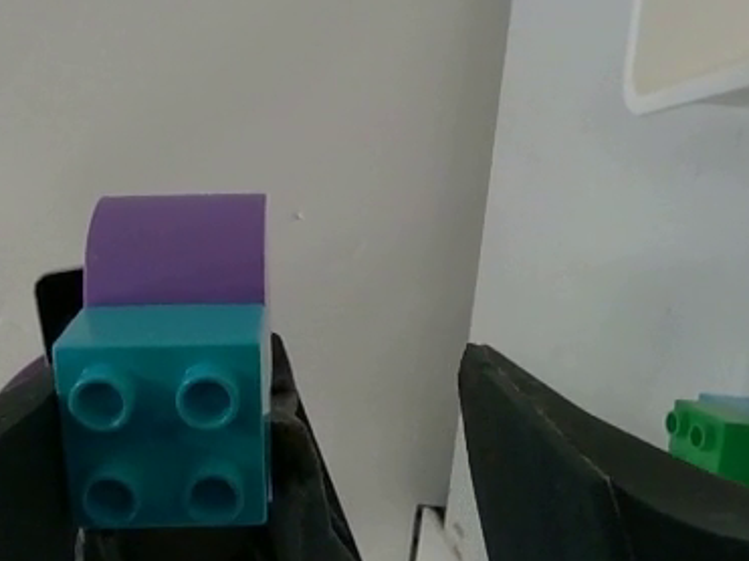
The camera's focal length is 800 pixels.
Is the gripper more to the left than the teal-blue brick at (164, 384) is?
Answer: Nope.
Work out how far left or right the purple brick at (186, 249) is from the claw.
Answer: Left: 1.6 centimeters.
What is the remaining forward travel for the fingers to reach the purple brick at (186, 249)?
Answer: 1.1 centimeters.
